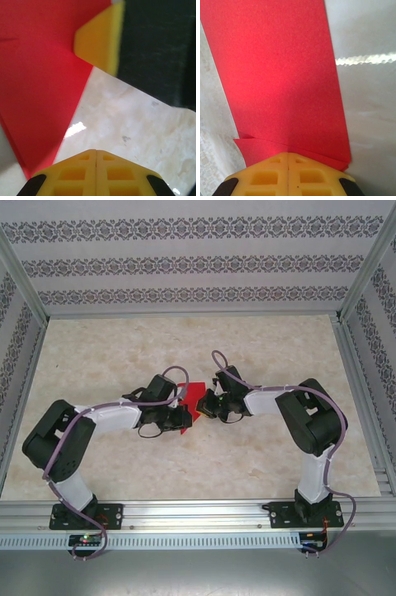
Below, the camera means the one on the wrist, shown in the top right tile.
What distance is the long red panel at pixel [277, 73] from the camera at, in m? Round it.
0.08 metres, roughly.
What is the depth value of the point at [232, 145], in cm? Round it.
That's 15 centimetres.
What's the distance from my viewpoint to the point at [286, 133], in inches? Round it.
It's about 4 inches away.
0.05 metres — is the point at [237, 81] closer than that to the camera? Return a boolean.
false
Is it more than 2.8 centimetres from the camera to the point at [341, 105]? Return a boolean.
true
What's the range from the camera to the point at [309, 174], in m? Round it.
Close to 0.07 metres.
